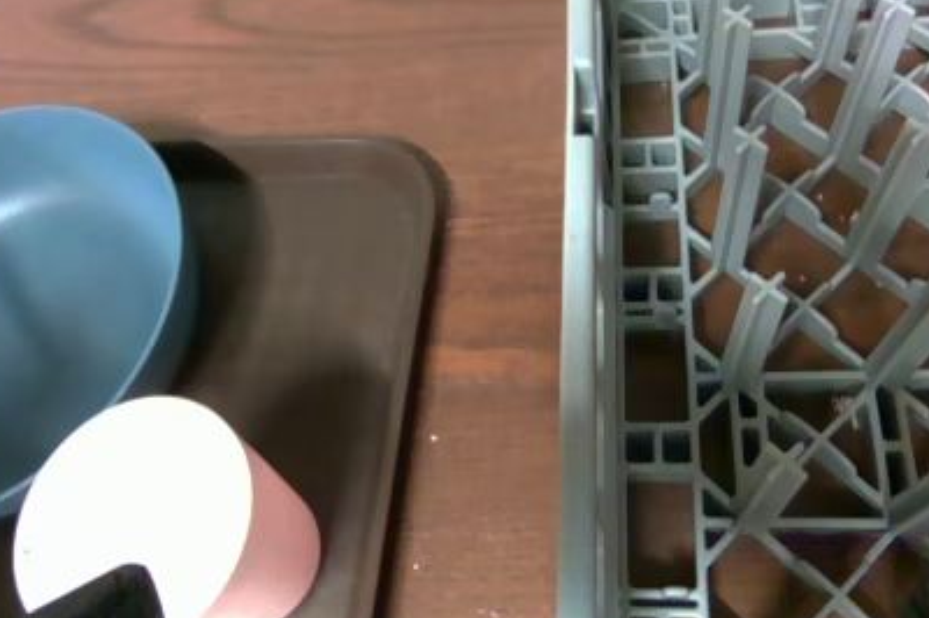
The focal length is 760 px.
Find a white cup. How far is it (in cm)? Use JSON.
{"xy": [156, 496], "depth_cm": 22.6}
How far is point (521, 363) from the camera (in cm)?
32.2
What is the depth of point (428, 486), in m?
0.306
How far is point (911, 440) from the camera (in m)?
0.272
